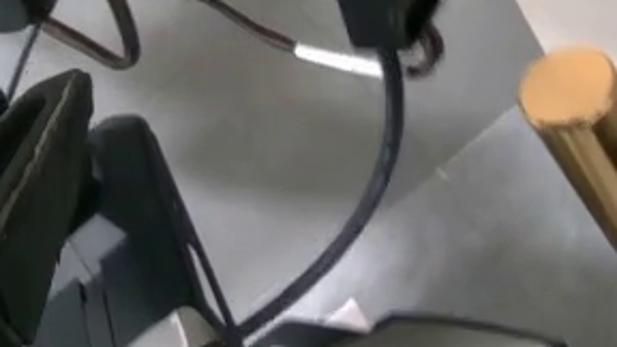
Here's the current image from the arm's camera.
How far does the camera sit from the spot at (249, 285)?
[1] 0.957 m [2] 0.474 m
[1]
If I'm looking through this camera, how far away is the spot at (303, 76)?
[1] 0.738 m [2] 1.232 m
[1]
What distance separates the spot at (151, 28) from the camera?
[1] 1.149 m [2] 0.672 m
[2]
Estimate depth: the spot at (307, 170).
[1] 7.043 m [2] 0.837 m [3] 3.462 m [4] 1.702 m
[2]
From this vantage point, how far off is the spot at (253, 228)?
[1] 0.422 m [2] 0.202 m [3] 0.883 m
[3]
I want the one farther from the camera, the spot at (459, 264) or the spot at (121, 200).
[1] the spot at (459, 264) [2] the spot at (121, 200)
[1]
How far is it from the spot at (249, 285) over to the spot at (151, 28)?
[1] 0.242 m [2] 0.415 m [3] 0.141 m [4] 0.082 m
[2]
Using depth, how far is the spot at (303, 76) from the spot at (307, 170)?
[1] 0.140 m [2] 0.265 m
[1]
